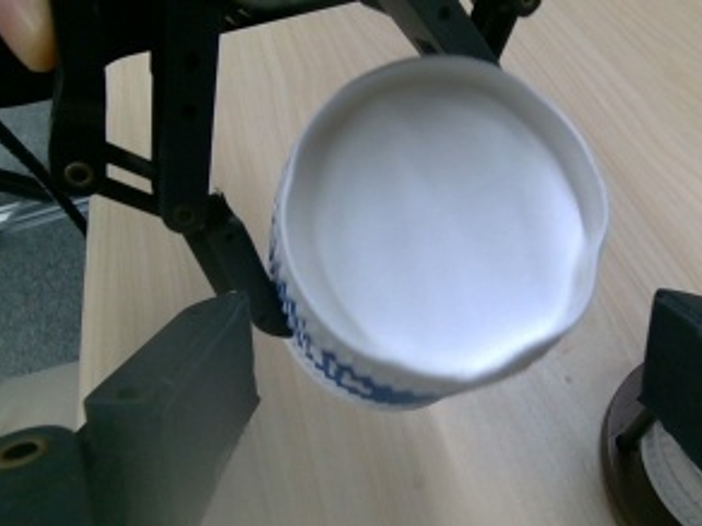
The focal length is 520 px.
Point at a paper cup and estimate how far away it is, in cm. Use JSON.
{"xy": [441, 217], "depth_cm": 9.8}
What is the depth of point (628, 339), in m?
0.256
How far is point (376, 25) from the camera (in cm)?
43.6
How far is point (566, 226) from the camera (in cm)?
10.1
